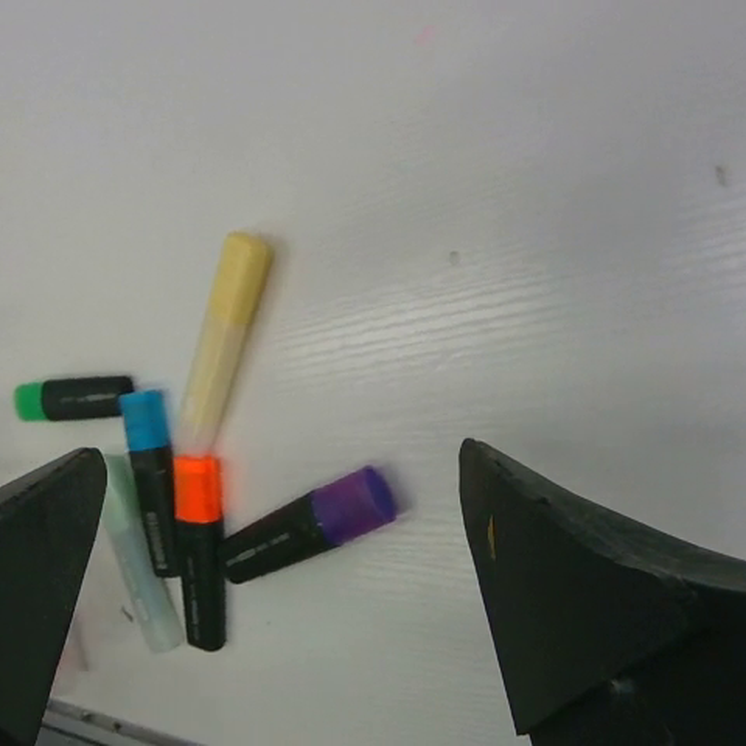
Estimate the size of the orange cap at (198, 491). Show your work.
Physical size ≈ 3.4 cm
Opposite edges: (198, 457), (198, 522)
Size in the image = 522 - 457 = 65 px
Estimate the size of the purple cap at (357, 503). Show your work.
Physical size ≈ 3.4 cm
Opposite edges: (318, 522), (389, 489)
Size in the image = sqrt((389 - 318)^2 + (522 - 489)^2) = 78 px
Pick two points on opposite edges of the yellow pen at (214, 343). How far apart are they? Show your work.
Physical size ≈ 2.2 cm
Opposite edges: (199, 339), (241, 351)
Size in the image = sqrt((241 - 199)^2 + (351 - 339)^2) = 44 px
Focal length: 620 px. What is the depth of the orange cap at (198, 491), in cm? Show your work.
Depth = focal length * physical size / size in the image = 620 * 3.4 / 65 = 32.4 cm
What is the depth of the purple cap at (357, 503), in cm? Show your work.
Depth = focal length * physical size / size in the image = 620 * 3.4 / 78 = 27.0 cm
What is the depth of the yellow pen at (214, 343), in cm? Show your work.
Depth = focal length * physical size / size in the image = 620 * 2.2 / 44 = 31.0 cm
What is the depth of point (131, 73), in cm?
33.7
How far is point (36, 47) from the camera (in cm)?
38.4
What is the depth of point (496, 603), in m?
0.12
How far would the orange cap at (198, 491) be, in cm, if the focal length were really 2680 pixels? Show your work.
Depth = focal length * physical size / size in the image = 2680 * 3.4 / 65 = 140.2 cm
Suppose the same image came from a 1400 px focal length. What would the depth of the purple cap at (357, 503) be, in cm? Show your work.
Depth = focal length * physical size / size in the image = 1400 * 3.4 / 78 = 61.0 cm
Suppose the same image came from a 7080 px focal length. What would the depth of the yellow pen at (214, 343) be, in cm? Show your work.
Depth = focal length * physical size / size in the image = 7080 * 2.2 / 44 = 354.0 cm
